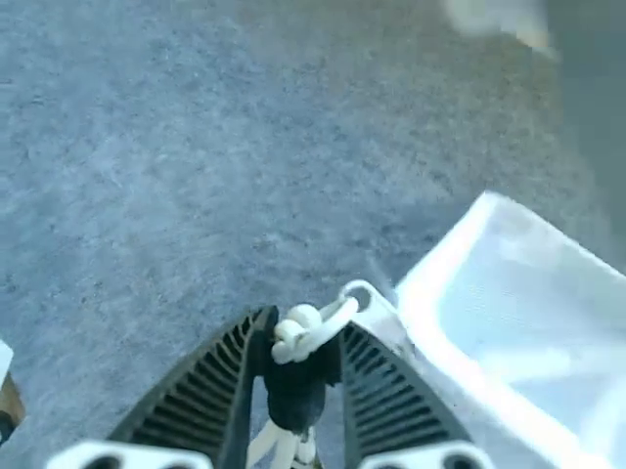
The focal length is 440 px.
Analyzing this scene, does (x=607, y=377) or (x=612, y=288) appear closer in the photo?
(x=607, y=377)

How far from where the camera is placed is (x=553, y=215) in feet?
1.051

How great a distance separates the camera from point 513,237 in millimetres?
301

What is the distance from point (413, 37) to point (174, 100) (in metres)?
0.250

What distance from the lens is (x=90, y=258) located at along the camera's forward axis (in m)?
0.250

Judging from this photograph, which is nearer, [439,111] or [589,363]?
[589,363]

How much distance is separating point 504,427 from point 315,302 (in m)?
0.114

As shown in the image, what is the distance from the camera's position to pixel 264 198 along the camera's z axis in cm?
29.3

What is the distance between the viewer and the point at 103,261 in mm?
250

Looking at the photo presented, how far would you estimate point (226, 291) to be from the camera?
248mm

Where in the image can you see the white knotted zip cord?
(328, 314)

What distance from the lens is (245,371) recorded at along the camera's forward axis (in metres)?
0.102

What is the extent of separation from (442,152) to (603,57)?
212mm

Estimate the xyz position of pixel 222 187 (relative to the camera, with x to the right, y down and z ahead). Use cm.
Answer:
(-6.8, -3.2, 29.4)

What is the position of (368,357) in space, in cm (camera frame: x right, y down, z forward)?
(1.0, 2.9, 10.4)

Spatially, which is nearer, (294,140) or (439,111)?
(294,140)

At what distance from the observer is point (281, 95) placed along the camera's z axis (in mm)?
362
